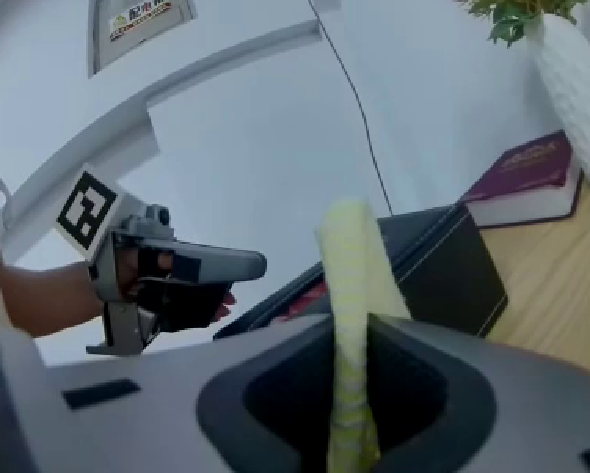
i need the depth for point (562, 151)
a) 6.4 inches
b) 12.4 inches
c) 3.3 inches
a
Work out how far point (181, 161) is from point (292, 234).
a) 16.9 inches
b) 25.9 inches
c) 39.7 inches
a
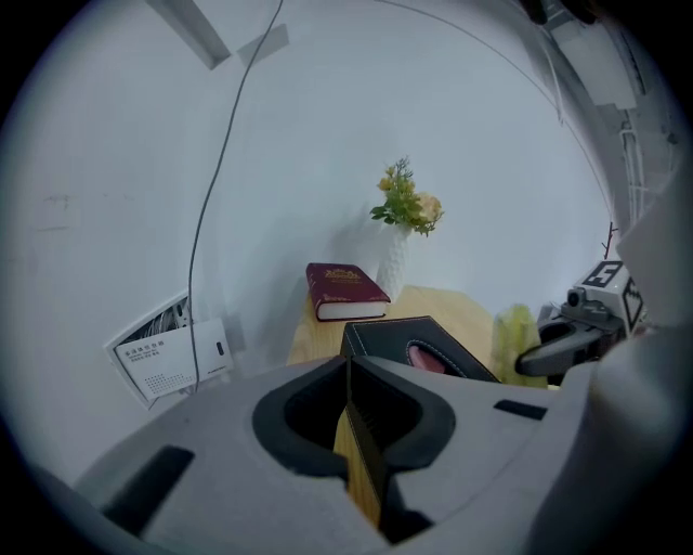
i need the depth for point (466, 325)
a) 31.6 inches
b) 68.3 inches
c) 14.6 inches
c
Work out how far point (466, 325) is from point (383, 130).
a) 11.4 inches
b) 52.5 inches
c) 24.5 inches
d) 5.3 inches
c
